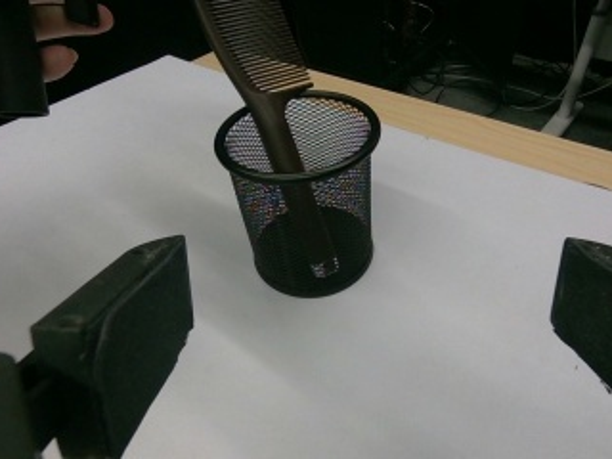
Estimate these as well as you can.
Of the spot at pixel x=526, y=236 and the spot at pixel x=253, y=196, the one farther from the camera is the spot at pixel x=526, y=236.
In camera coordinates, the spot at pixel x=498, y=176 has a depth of 32.9 centimeters.
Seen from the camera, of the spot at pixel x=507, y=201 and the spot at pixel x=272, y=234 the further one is the spot at pixel x=507, y=201.
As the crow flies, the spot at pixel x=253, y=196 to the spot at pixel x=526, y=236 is 19.3 centimeters.
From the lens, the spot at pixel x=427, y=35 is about 182.0 centimeters away.
